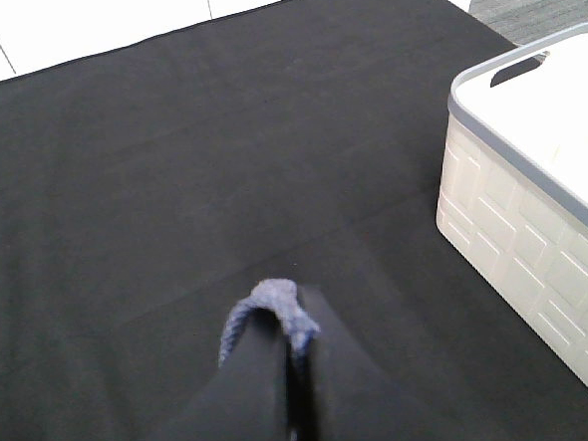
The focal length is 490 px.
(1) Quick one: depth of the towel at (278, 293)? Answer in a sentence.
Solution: The camera is 4.5 inches from the towel at (278, 293).
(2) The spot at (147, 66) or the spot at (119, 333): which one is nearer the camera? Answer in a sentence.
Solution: It's the spot at (119, 333).
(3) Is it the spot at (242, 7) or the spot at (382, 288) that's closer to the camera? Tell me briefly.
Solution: The spot at (382, 288), it seems.
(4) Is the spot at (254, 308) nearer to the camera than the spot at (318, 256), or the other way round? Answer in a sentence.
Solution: The closer one is the spot at (254, 308).
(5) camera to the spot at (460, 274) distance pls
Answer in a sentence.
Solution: The camera is 23.4 inches from the spot at (460, 274).
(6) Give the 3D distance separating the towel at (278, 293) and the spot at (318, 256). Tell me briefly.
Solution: roughly 20.1 inches
